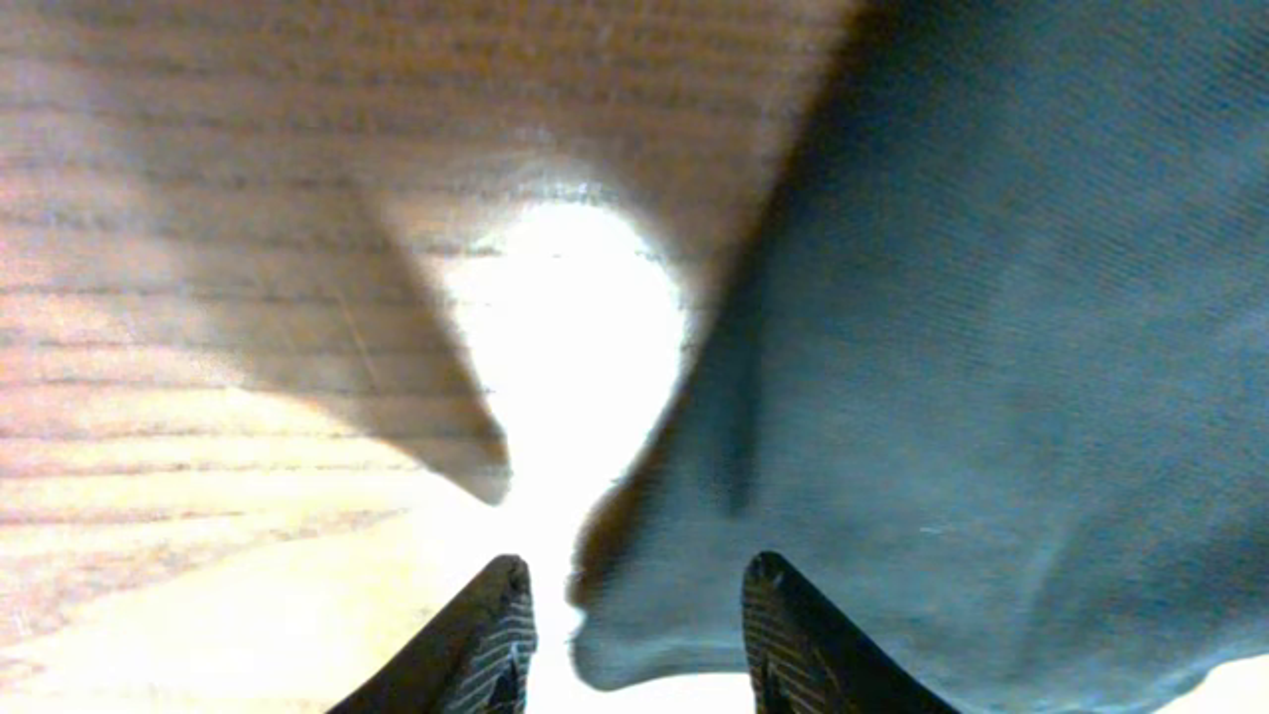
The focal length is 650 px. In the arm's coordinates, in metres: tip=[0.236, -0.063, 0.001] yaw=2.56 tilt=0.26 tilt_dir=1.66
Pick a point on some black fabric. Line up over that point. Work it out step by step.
Black fabric: at (966, 427)
Spot straight below the gripper: (620, 514)
Error right in the picture ≈ 0.054 m
Error up in the picture ≈ 0.016 m
Picture right, in the arm's axes = (cos(yaw), sin(yaw)) = (cos(2.56), sin(2.56)) = (-0.836, 0.549)
Picture up, in the arm's axes = (-sin(yaw), cos(yaw)) = (-0.549, -0.836)
Move = error right × picture right + error up × picture up = 0.054 × (-0.836, 0.549) + 0.016 × (-0.549, -0.836) = (-0.054, 0.016) m
Goal = tip + move = (0.236, -0.063) + (-0.054, 0.016) = (0.182, -0.047) m
Distance to move = √((-0.054)² + 0.016²) = 0.056 m
Already lined up (within 0.02 m)? 0.056 ≥ 0.02, so no
